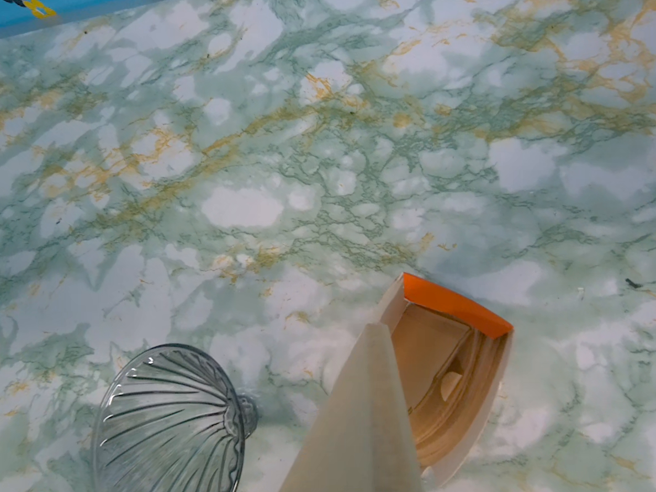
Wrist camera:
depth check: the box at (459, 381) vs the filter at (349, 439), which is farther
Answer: box
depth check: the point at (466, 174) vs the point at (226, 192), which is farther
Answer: point at (226, 192)
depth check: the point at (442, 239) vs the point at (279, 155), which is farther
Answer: point at (279, 155)
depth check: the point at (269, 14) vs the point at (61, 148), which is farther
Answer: point at (61, 148)
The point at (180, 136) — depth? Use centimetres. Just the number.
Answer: 39.8
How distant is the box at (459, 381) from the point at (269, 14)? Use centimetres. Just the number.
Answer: 38.2
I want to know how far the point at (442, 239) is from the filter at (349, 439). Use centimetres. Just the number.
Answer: 21.6
